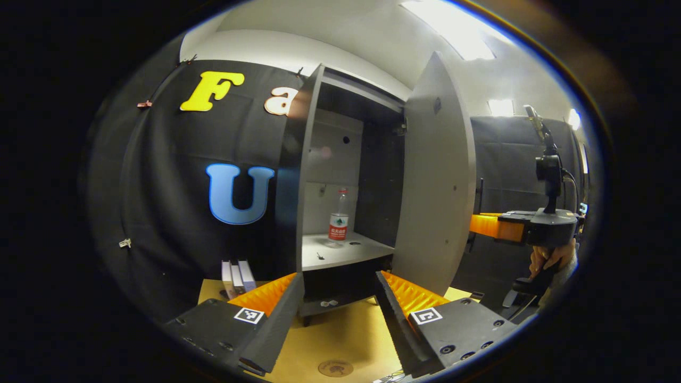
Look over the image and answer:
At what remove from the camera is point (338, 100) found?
20.96 inches

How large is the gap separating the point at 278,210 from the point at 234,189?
0.27 metres

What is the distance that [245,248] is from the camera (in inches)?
25.81

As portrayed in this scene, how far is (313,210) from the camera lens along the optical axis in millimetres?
672

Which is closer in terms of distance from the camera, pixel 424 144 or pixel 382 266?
pixel 424 144

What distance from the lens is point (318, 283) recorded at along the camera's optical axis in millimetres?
578

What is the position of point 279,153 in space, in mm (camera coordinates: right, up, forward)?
(-282, 215, 749)

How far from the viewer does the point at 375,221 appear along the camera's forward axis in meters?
0.67

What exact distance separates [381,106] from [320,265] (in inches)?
23.85

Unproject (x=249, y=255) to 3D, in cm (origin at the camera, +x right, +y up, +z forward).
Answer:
(-41.3, -32.0, 66.3)

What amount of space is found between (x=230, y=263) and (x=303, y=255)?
0.28 meters

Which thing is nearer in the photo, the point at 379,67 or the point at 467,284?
the point at 467,284

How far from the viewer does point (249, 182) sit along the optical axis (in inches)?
26.37

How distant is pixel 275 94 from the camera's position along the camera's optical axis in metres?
0.73

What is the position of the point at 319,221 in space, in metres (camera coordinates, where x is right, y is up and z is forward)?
(-0.079, -0.125, 0.686)

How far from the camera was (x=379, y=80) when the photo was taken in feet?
4.17

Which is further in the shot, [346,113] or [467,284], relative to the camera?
[467,284]

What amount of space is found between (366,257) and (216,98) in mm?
993

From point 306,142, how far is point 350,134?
1.452 feet

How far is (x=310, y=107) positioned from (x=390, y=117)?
0.39 m

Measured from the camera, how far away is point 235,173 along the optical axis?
0.63 meters

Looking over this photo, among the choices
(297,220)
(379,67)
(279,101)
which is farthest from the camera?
(379,67)

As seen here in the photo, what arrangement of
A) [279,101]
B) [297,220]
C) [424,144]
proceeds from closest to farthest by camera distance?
[297,220] < [424,144] < [279,101]
